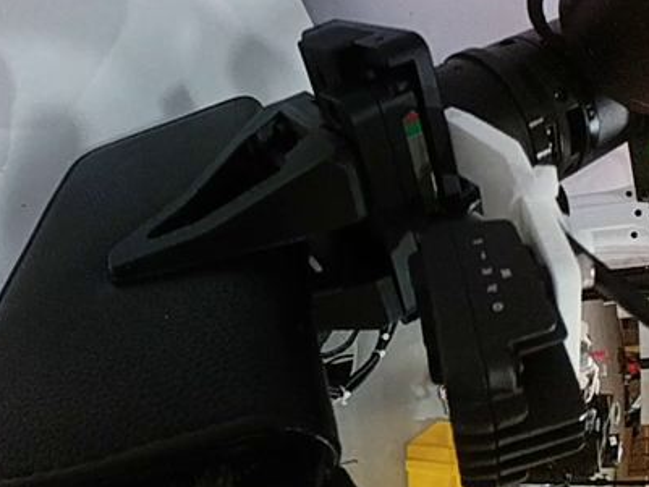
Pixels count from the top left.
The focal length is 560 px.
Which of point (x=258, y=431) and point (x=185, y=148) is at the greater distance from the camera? point (x=185, y=148)
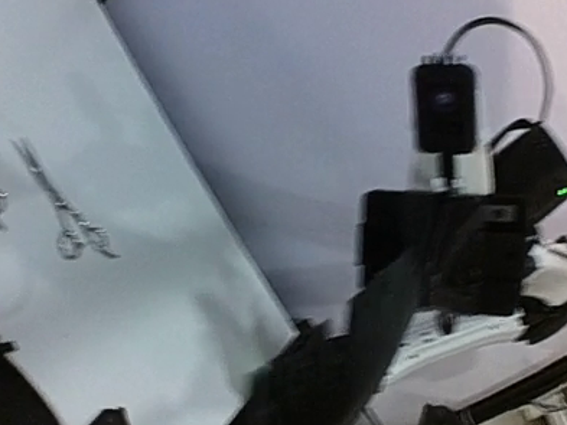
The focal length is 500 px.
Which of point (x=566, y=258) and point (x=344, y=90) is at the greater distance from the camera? point (x=344, y=90)
